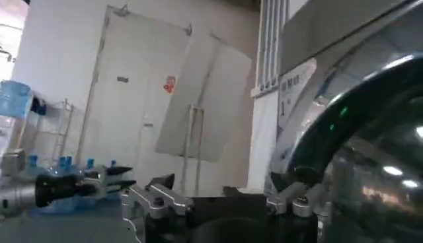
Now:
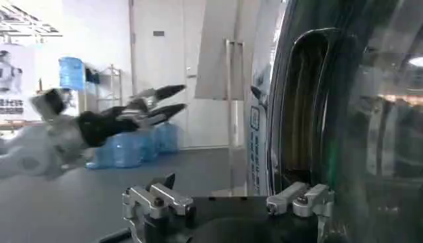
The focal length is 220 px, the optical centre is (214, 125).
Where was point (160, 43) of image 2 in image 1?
[122, 88]
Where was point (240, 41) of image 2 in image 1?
[202, 109]
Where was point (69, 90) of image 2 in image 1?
[5, 116]
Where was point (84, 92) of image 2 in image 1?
[24, 122]
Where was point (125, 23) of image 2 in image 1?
[90, 63]
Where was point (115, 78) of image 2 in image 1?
[65, 113]
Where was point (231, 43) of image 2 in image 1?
[195, 109]
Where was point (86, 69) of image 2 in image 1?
[35, 99]
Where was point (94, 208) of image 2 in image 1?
out of view
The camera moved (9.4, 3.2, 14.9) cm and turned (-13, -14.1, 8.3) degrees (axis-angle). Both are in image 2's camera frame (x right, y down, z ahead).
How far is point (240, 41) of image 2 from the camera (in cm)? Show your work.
Match in image 1: (202, 109)
Lens distortion: small
Corrected for the turn = (202, 109) rotated by (13, 14.1, -8.3) degrees = (251, 54)
Parallax in y = 54 - 41 = 13 px
Pixels from centre = 54 - 125 = -71 px
Depth = (focal length · move down - pixels from centre · move ahead) / parallax = (220 · 3.2 - (-71) · 14.9) / 13 = (704 - (-1057.9)) / 13 = 1761.9 / 13 = 135.5 cm
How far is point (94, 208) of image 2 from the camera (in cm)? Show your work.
Match in image 1: out of view, so can't triangulate
Depth by eye ≈ 129.3 cm
